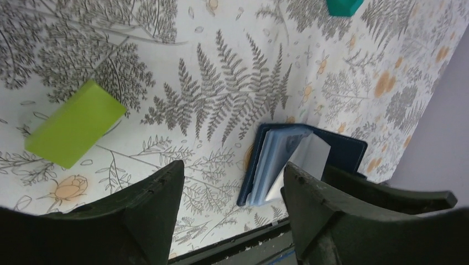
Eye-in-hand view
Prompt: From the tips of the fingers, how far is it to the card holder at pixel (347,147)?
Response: about 18.6 cm

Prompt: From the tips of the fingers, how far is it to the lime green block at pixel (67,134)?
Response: about 9.6 cm

